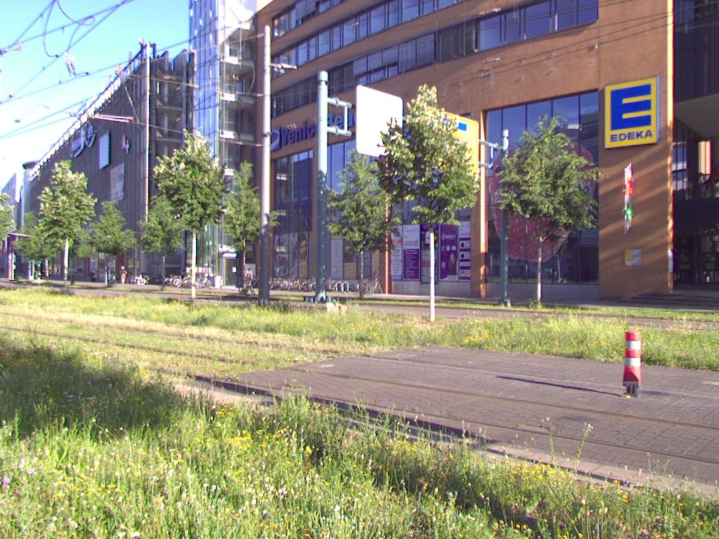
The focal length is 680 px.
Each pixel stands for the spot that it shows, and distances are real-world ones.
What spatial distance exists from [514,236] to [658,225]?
7691 millimetres

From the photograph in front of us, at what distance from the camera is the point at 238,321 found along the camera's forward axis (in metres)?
19.1

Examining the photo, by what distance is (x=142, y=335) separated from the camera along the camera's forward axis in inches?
683

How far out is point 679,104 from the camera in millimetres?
34885

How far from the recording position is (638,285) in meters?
32.4

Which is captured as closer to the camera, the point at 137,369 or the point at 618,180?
the point at 137,369

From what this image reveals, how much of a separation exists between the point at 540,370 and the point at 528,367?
12.5 inches

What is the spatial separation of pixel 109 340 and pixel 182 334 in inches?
72.2

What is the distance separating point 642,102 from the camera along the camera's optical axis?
1260 inches

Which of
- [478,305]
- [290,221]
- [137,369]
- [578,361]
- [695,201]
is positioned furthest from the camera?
[290,221]

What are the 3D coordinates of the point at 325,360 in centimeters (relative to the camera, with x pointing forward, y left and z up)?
(1233, 60, -158)

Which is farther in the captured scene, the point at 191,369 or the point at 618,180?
the point at 618,180

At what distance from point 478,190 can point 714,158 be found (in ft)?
107

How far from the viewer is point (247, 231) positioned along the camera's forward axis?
41.7m

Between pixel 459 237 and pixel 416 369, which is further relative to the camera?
pixel 459 237

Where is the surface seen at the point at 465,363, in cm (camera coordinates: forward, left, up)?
(1200, -187, -161)

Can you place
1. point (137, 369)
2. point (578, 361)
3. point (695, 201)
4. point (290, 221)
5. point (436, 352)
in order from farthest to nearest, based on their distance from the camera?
point (290, 221), point (695, 201), point (436, 352), point (578, 361), point (137, 369)

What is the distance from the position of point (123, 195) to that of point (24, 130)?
5254cm

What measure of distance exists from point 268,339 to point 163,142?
5640 centimetres

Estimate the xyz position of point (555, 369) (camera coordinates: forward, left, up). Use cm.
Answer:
(1137, -325, -161)

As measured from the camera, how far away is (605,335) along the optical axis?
44.7 ft

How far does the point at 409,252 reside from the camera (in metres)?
42.9

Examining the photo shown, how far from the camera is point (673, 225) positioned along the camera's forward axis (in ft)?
105
